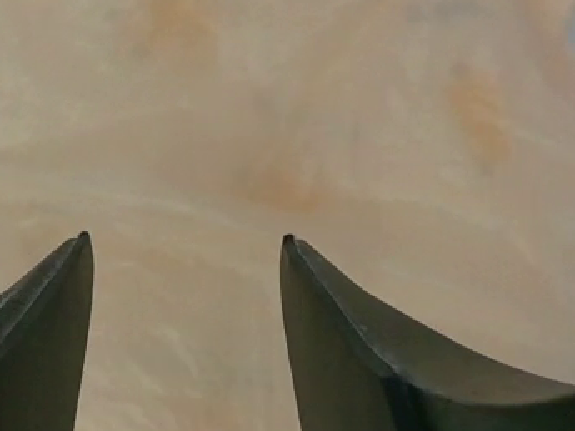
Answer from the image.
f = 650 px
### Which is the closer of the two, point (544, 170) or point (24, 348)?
That would be point (24, 348).

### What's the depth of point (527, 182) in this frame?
33.2 cm from the camera.

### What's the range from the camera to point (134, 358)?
Around 32.1 cm.

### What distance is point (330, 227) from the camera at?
Looks like 33.2 cm.

